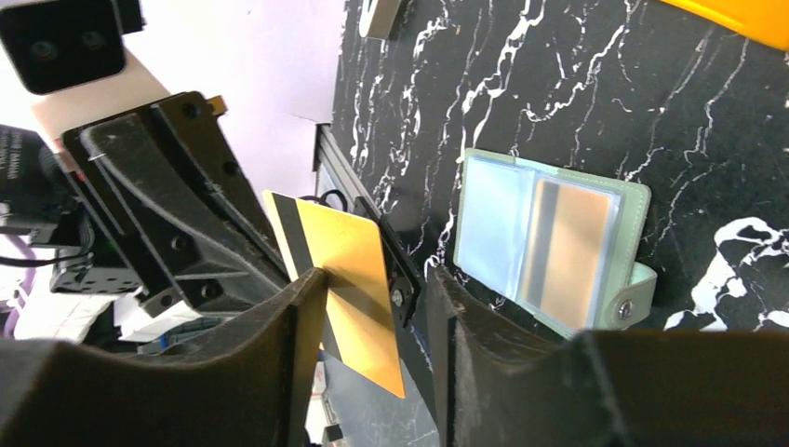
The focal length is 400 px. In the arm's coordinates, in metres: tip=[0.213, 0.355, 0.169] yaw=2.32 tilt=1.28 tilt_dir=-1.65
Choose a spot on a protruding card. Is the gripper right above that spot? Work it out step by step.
Protruding card: pixel (327, 237)
Where the gripper would land: (634, 249)
Offset right in the image ~ 0.003 m
Offset up in the image ~ 0.015 m
Image right, in the arm's axes = (cos(yaw), sin(yaw)) = (cos(2.32), sin(2.32)) = (-0.681, 0.732)
Image up, in the arm's axes = (-sin(yaw), cos(yaw)) = (-0.732, -0.681)
Move = offset right * image right + offset up * image up = 0.003 * (-0.681, 0.732) + 0.015 * (-0.732, -0.681) = (-0.013, -0.008) m
Target = tip + move = (0.213, 0.355) + (-0.013, -0.008) = (0.200, 0.347) m
Length of the move = sqrt((-0.013)**2 + (-0.008)**2) = 0.015 m
Lined up (within 0.02 m)? 0.015 < 0.02, so yes
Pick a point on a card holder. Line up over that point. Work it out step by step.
Card holder: pixel (549, 219)
Where the gripper would land: (634, 249)
Offset right in the image ~ -0.056 m
Offset up in the image ~ 0.012 m
Image right, in the arm's axes = (cos(yaw), sin(yaw)) = (cos(2.32), sin(2.32)) = (-0.681, 0.732)
Image up, in the arm's axes = (-sin(yaw), cos(yaw)) = (-0.732, -0.681)
Move = offset right * image right + offset up * image up = -0.056 * (-0.681, 0.732) + 0.012 * (-0.732, -0.681) = (0.029, -0.049) m
Target = tip + move = (0.213, 0.355) + (0.029, -0.049) = (0.242, 0.306) m
Length of the move = sqrt(0.029**2 + (-0.049)**2) = 0.057 m
Already lined up (within 0.02 m)? 0.057 >= 0.02, so no
